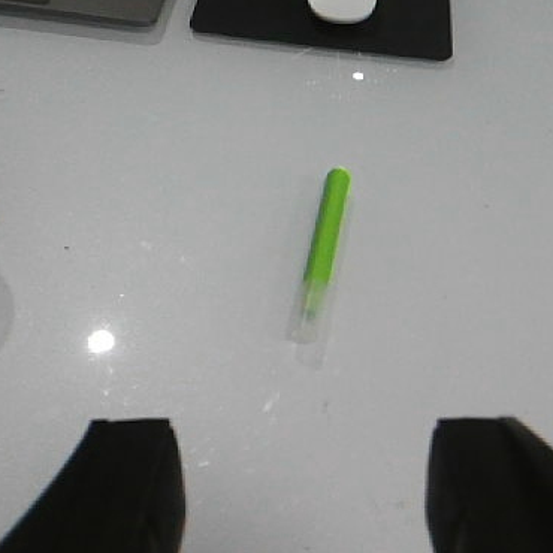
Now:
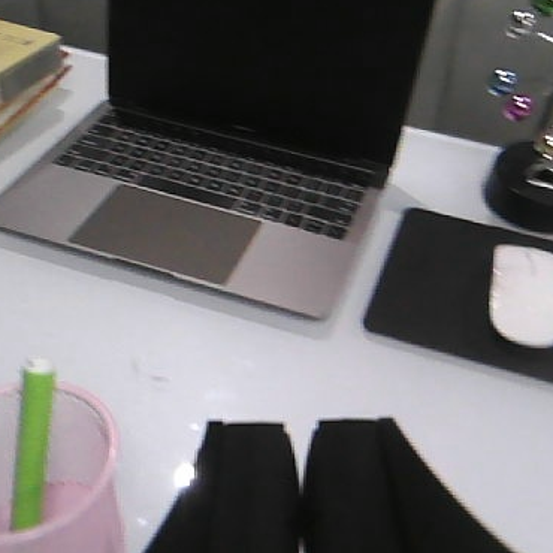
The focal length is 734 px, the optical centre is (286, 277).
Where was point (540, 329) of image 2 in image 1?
[352, 7]
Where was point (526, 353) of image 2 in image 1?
[342, 31]
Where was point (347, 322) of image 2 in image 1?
[176, 27]
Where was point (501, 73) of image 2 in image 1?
out of view
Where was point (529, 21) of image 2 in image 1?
out of view
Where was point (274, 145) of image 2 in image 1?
out of view
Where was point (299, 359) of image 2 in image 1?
[133, 61]
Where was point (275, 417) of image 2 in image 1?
[116, 109]
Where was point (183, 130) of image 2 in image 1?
out of view
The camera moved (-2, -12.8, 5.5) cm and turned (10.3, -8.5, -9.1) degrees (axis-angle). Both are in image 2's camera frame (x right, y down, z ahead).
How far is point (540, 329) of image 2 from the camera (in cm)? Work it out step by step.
Match in image 1: (352, 7)
Lens distortion: small
Corrected for the turn = (352, 7) rotated by (-10.3, 8.5, 9.1) degrees = (489, 165)
Disparity in y = 165 - 329 = -164 px
Pixels from centre = 165 - 277 = -112 px
Depth = (focal length × move down - pixels from centre × move ahead) / disparity = (734 × (-12.8) - (-112) × 5.5) / (-164) = (-9395.2 - (-616)) / (-164) = -8779.2 / (-164) = 53.5 cm
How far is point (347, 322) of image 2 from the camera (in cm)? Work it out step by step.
Match in image 1: (176, 27)
Lens distortion: small
Corrected for the turn = (176, 27) rotated by (-10.3, 8.5, 9.1) degrees = (316, 163)
Disparity in y = 163 - 322 = -159 px
Pixels from centre = 163 - 277 = -114 px
Depth = (focal length × move down - pixels from centre × move ahead) / disparity = (734 × (-12.8) - (-114) × 5.5) / (-159) = (-9395.2 - (-627)) / (-159) = -8768.2 / (-159) = 55.1 cm
